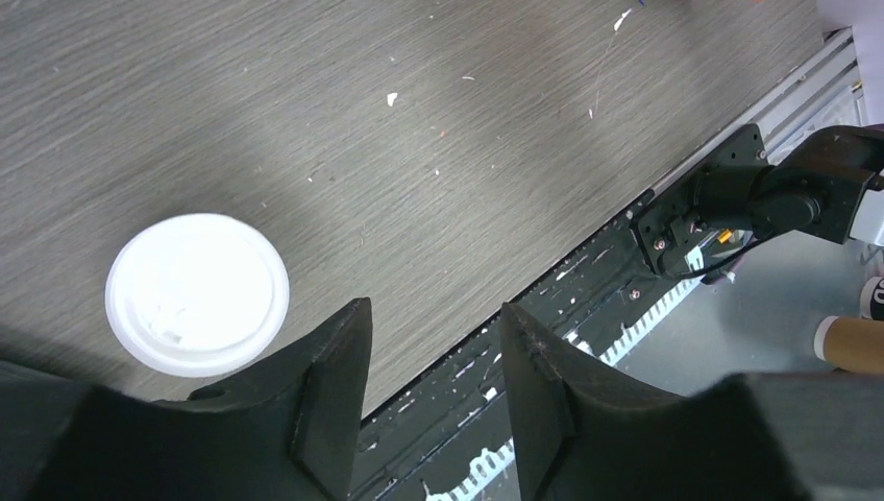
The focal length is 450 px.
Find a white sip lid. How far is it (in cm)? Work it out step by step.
Location: (197, 279)
Edge pixels: (197, 214), (197, 376)
Apparent span = 376 - 214 = 162 px
True span ≈ 9.3 cm
Distance = focal length * true span / apparent span = 450 * 9.3 / 162 = 25.8 cm
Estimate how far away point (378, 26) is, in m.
0.314
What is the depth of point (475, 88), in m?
0.351
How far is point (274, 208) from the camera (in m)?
0.302
